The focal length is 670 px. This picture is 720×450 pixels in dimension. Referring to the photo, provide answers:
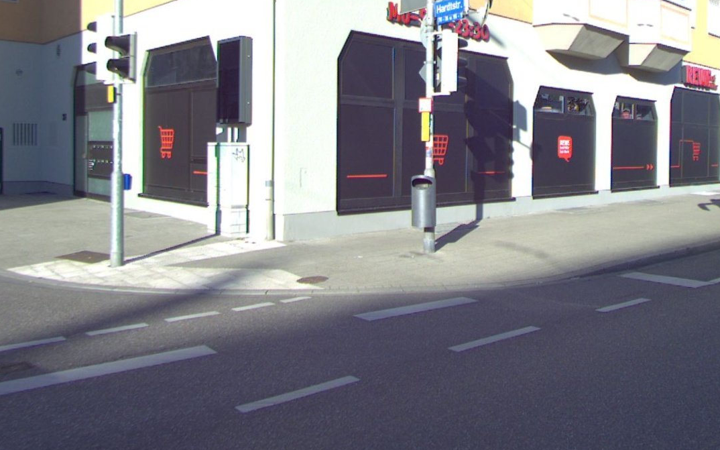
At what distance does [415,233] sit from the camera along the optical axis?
11126 mm

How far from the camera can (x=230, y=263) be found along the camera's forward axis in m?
8.70

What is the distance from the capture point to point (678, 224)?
1255 centimetres

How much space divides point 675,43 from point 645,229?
7.29m

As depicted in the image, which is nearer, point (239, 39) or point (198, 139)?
point (239, 39)

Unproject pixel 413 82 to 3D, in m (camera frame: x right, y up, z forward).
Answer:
(0.98, 2.48, 11.87)

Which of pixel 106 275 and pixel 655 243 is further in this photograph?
pixel 655 243

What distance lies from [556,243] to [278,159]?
446 centimetres

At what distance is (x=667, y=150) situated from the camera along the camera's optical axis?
19.0m

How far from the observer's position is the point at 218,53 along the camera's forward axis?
1104cm

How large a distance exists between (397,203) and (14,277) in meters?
5.99

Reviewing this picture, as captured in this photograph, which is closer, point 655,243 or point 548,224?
point 655,243

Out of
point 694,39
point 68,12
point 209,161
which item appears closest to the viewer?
point 209,161

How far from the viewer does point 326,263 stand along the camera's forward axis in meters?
8.69

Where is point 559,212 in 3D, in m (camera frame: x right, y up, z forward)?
(4.30, 0.26, 14.13)

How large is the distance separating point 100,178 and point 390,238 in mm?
8480

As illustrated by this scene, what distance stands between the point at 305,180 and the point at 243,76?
6.23 ft

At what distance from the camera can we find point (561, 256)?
924 centimetres

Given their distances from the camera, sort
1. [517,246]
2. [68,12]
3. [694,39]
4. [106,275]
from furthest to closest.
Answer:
[694,39], [68,12], [517,246], [106,275]

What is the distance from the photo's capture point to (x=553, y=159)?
49.9ft

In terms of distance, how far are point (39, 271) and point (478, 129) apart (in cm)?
829

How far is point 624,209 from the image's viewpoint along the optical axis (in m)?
15.0

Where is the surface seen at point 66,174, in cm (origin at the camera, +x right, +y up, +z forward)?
(-760, 128, 1767)
